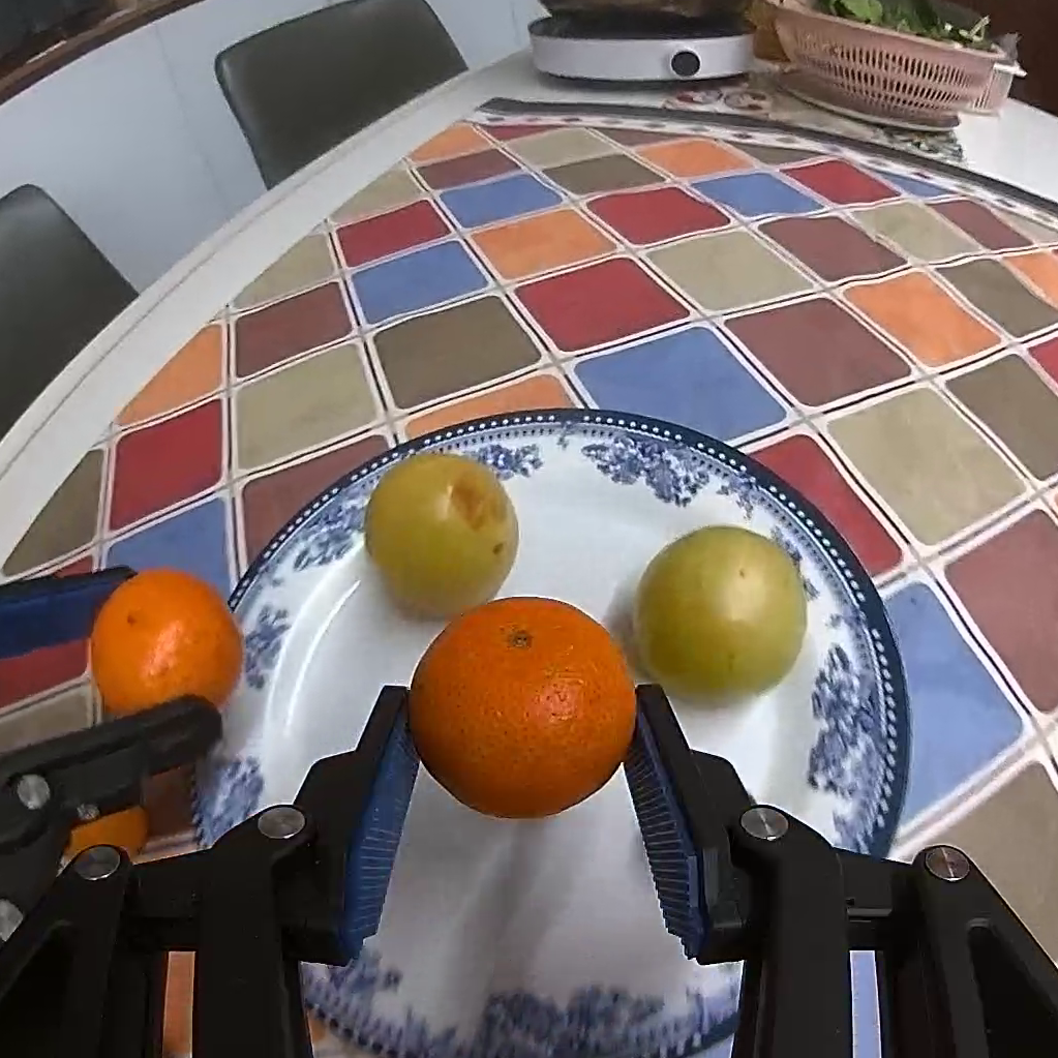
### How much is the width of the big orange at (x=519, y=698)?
About 3.9 centimetres

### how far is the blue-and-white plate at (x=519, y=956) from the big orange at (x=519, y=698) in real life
About 9.0 centimetres

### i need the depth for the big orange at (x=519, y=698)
About 10.1 centimetres

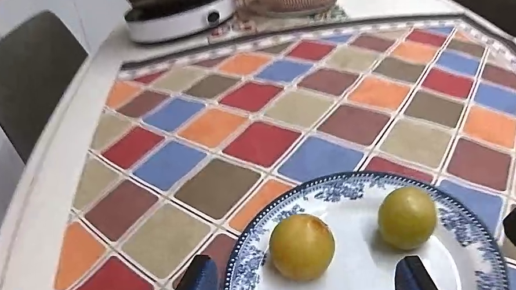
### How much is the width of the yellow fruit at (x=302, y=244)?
About 4.6 centimetres

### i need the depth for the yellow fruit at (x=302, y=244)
About 24.4 centimetres

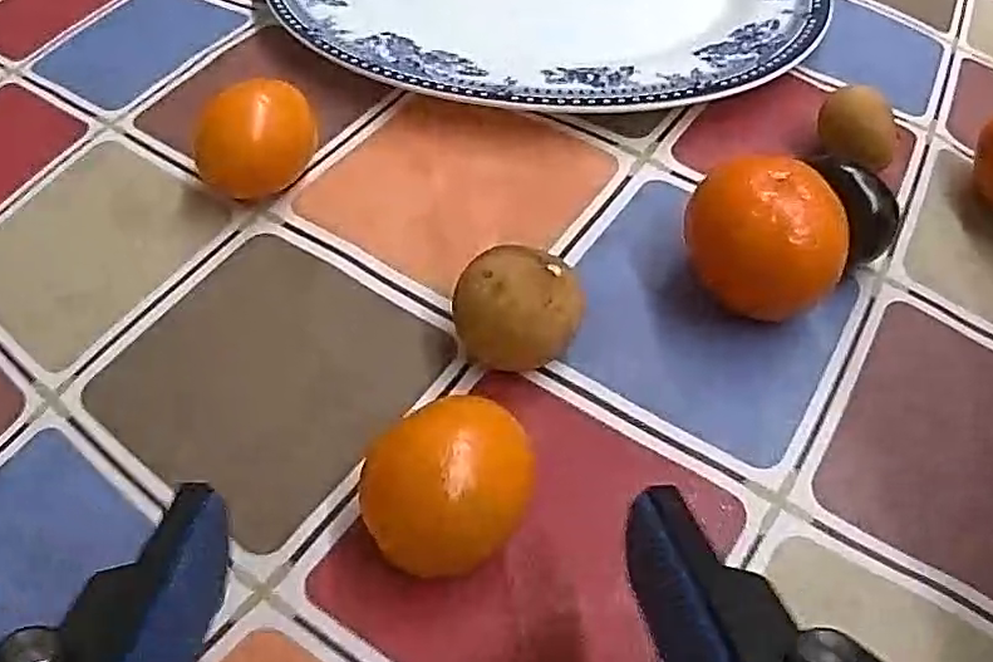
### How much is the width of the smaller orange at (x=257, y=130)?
About 3.4 centimetres

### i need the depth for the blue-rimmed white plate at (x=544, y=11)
About 25.7 centimetres

